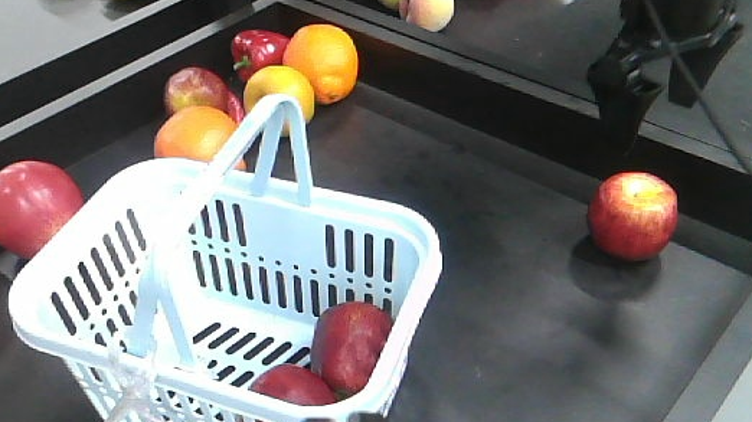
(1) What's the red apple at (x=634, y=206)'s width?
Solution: 0.074 meters
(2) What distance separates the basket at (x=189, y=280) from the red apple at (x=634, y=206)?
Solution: 0.408 meters
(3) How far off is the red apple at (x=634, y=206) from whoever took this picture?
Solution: 0.638 meters
